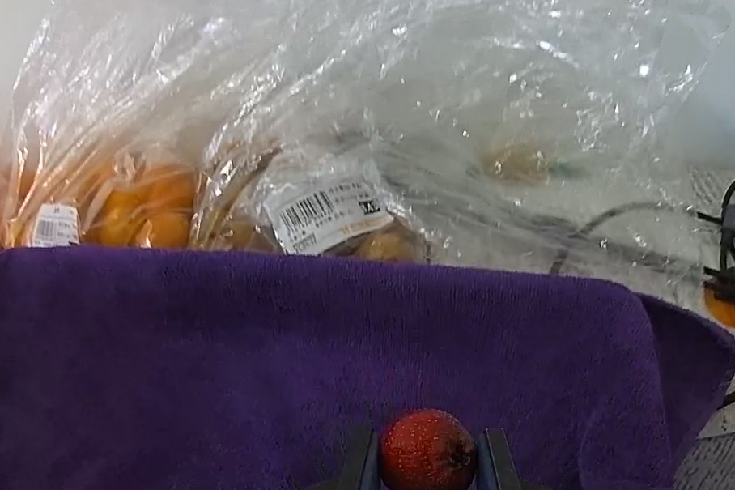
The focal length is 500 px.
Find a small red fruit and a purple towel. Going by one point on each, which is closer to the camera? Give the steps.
Small red fruit: at (429, 450), depth ≈ 10.7 cm
Purple towel: at (105, 406), depth ≈ 18.2 cm
Depths: 10.7 < 18.2
Closer to the camera: small red fruit
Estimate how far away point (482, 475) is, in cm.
10.1
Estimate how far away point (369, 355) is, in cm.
19.3
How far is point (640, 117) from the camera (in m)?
0.23
